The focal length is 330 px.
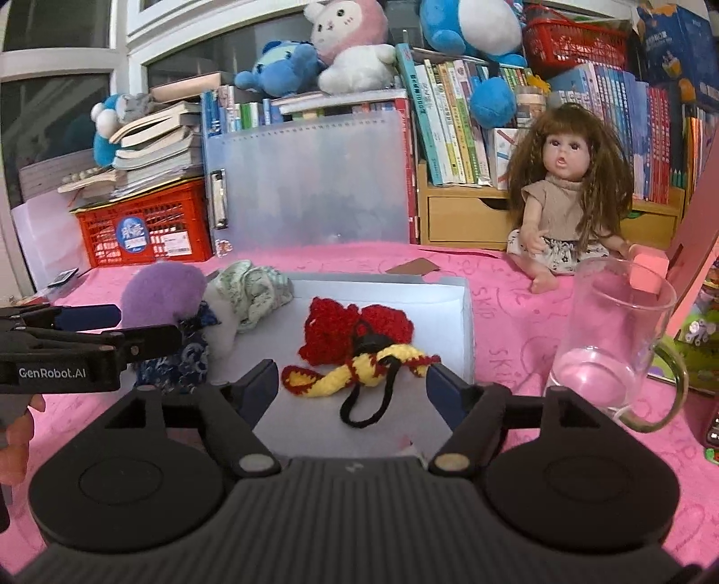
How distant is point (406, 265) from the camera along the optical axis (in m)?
0.44

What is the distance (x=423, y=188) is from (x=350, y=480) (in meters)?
0.48

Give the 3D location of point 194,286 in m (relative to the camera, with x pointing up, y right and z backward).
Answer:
(-0.001, -0.130, -0.250)

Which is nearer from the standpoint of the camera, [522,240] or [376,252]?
[522,240]

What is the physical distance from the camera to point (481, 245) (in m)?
0.49

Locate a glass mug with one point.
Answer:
(607, 342)

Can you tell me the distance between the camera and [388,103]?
0.45 meters

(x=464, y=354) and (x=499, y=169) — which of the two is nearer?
(x=464, y=354)

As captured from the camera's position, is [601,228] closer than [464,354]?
No

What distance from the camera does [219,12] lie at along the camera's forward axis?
1.806 ft

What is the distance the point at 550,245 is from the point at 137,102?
2.499 ft

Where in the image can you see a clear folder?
[315,189]

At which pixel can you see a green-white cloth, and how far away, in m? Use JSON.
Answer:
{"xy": [252, 288], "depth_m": 0.314}

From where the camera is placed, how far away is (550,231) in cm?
37.1

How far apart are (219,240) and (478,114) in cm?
45.7

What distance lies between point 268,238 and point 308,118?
203 mm

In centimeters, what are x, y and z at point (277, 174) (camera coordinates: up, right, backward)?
(17.5, -12.3, -50.0)

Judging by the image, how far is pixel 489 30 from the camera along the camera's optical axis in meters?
0.40

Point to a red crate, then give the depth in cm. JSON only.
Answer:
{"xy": [144, 234], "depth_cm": 56.4}

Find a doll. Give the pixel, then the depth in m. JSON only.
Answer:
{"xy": [571, 202], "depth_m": 0.361}

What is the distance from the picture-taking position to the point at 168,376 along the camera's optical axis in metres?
0.22

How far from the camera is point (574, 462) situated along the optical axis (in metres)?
0.05

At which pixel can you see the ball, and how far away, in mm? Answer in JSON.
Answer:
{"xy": [162, 292], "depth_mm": 233}
